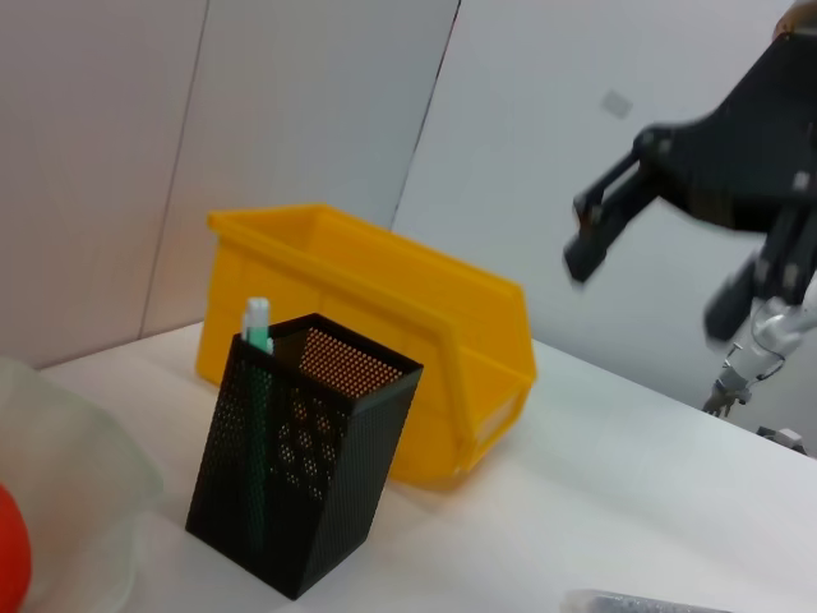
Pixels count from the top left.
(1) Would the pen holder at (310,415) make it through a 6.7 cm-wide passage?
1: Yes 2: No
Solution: 2
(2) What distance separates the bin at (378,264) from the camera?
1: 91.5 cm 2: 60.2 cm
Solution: 2
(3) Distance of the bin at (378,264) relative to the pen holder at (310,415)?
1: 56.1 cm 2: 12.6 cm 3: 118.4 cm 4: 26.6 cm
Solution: 4
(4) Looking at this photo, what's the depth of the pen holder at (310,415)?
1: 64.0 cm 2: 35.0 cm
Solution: 2
